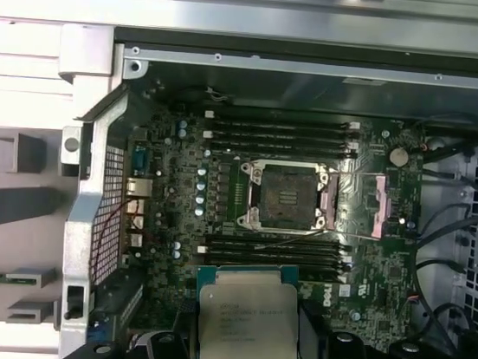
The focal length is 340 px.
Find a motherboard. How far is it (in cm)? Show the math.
Pixel: (310, 190)
Edges: (127, 213), (415, 235)
Size in pixels = sqrt((415 - 127)**2 + (235 - 213)**2) = 289 px
Actual size ~ 30.0 cm
Depth = focal length * actual size / size in pixels = 340 * 30.0 / 289 = 35.3 cm
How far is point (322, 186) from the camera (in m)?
0.360
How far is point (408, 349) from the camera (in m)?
0.105
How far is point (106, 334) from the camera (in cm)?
24.3
